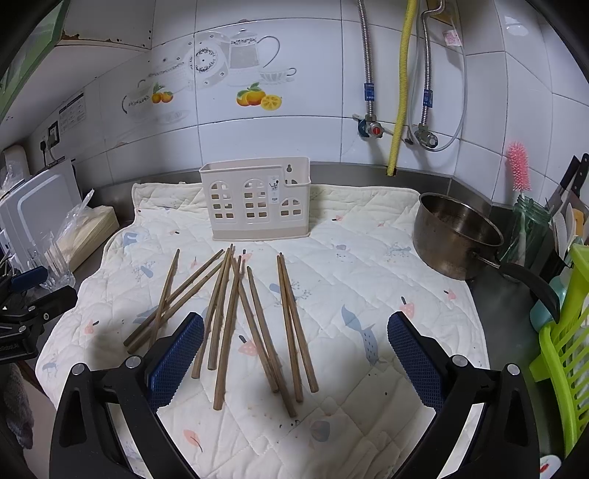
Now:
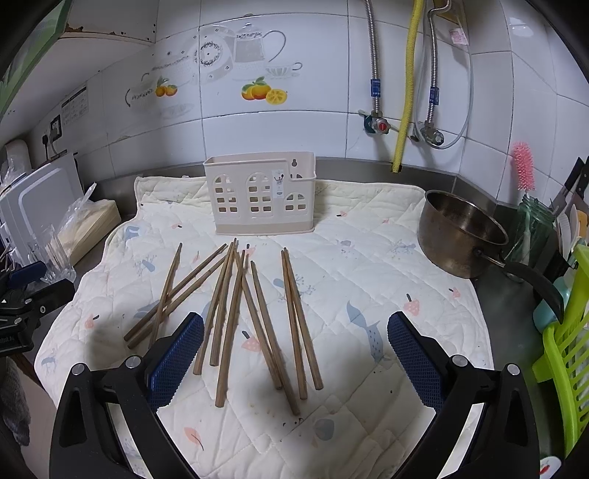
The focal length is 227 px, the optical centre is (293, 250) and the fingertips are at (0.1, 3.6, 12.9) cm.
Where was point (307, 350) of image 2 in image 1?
[303, 354]
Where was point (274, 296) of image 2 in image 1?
[270, 301]
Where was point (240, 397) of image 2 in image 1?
[238, 400]
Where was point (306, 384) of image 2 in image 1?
[302, 387]
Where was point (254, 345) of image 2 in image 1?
[251, 349]
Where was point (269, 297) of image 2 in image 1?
[265, 302]
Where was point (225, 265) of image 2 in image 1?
[222, 270]
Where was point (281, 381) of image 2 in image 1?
[277, 385]
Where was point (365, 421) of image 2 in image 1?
[361, 423]
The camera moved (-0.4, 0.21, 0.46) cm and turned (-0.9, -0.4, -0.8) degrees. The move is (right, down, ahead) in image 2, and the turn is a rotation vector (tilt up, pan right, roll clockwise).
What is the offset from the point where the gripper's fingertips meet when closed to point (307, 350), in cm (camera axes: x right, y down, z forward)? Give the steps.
Same point in image 1: (303, 354)
Lens distortion: small
Corrected for the turn = (303, 354) rotated by (0.9, 0.4, 0.8) degrees = (303, 350)
Disparity in x = 303 − 307 = -4 px, too small to triangulate
Depth by eye ≈ 23.1 cm
Right of the camera ≈ 1.5 cm
Down from the camera ≈ 10.9 cm
From the fingertips = (right, down, depth) − fingertips = (1.5, 10.9, 23.1) − (0.1, 3.6, 12.9) = (1.4, 7.3, 10.2) cm
Between the fingers? no
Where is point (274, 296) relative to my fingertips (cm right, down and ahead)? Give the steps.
Same point in image 1: (270, 301)
Lens distortion: small
Corrected for the turn = (270, 301) rotated by (0.9, 0.4, 0.8) degrees = (271, 297)
Disparity in x = 271 − 274 = -3 px, too small to triangulate
Depth by eye ≈ 30.1 cm
Right of the camera = (x − centre x) × depth ÷ focal length = (274 − 293) × 30.1 ÷ 227 = -2.5 cm
Down from the camera = (y − centre y) × depth ÷ focal length = (296 − 250) × 30.1 ÷ 227 = 6.1 cm
From the fingertips = (right, down, depth) − fingertips = (-2.5, 6.1, 30.1) − (0.1, 3.6, 12.9) = (-2.6, 2.5, 17.2) cm
Between the fingers? no
